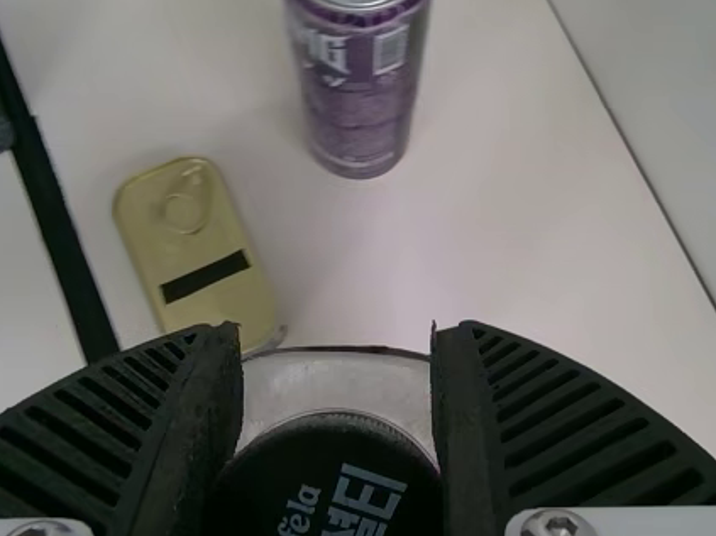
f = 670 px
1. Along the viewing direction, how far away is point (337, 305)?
Approximately 35.8 cm.
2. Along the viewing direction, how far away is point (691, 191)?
Approximately 35.0 cm.
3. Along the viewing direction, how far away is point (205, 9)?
Approximately 40.3 cm.
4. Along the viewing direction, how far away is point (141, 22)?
Approximately 40.1 cm.
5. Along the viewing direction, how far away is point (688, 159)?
Approximately 34.2 cm.
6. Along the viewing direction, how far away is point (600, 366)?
Approximately 35.1 cm.
